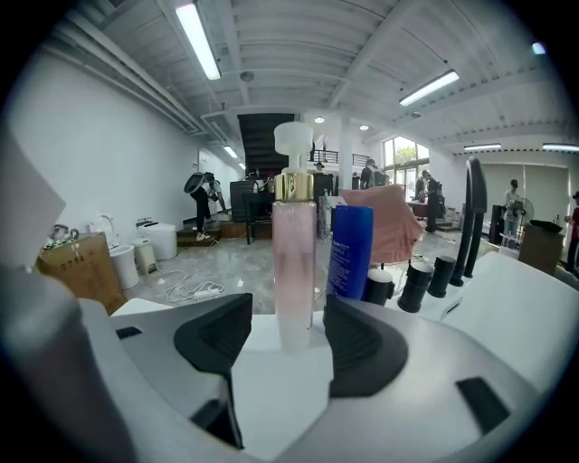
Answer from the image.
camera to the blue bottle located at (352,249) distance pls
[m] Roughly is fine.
Maybe 0.14 m.
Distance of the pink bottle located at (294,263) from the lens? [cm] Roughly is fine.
It's 12 cm away.
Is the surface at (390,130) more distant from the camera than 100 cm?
yes
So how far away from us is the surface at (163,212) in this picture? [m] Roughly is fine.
Its depth is about 2.13 m.
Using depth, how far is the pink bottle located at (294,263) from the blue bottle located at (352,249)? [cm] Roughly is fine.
About 7 cm apart.
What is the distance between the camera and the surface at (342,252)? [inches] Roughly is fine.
About 6 in from the camera.
